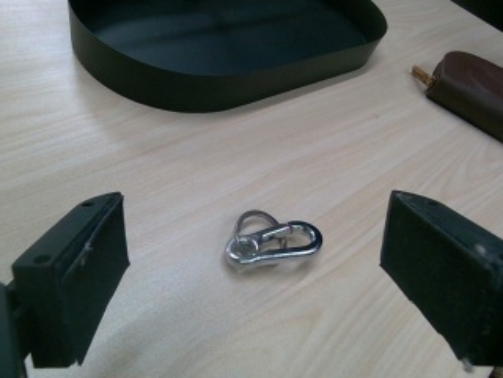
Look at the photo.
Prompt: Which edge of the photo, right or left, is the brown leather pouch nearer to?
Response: Right.

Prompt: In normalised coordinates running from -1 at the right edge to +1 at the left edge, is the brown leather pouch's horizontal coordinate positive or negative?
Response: Negative.

